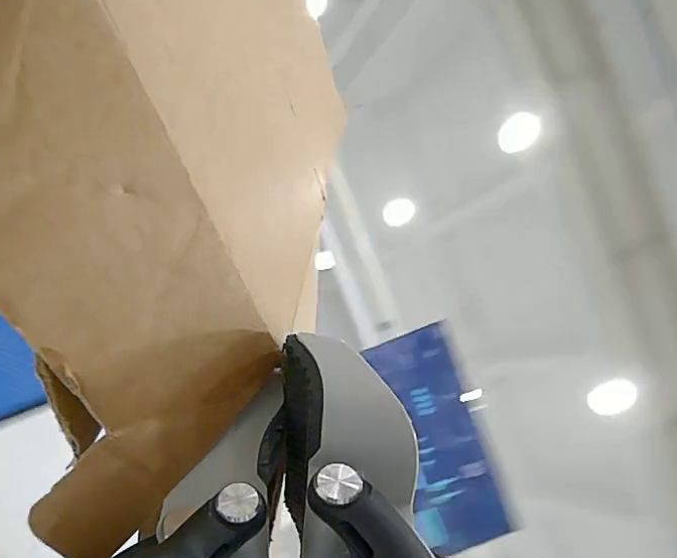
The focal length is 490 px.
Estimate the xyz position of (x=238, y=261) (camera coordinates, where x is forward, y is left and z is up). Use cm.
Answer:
(10.4, 2.3, 0.4)

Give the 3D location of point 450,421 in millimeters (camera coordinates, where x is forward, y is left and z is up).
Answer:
(3322, -746, -997)

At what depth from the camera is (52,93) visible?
0.078 meters

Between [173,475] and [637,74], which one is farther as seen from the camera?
[637,74]

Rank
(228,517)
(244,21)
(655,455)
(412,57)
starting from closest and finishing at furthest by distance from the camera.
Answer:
(228,517)
(244,21)
(655,455)
(412,57)

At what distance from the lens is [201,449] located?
0.329 feet

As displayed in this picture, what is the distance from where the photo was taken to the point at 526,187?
3.977 meters

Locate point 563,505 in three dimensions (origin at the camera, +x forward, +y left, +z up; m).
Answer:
(4.194, -2.023, -2.040)

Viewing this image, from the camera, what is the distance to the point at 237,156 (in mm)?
114

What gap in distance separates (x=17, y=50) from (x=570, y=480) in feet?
16.107

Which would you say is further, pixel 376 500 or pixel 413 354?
pixel 413 354

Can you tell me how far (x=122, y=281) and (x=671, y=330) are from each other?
4.339 metres

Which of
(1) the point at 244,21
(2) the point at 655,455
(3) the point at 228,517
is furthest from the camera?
(2) the point at 655,455

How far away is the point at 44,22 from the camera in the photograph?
0.249 feet

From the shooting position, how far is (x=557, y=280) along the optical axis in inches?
155.84

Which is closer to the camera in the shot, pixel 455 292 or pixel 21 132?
pixel 21 132

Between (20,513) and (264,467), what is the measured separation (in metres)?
3.102

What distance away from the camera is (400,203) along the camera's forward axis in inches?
181.58

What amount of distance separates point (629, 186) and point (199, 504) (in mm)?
4234

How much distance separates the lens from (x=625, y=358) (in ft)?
12.369

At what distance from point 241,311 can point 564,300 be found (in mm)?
4239

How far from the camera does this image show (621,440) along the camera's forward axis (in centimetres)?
386.6

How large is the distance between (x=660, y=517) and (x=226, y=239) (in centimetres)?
489.6
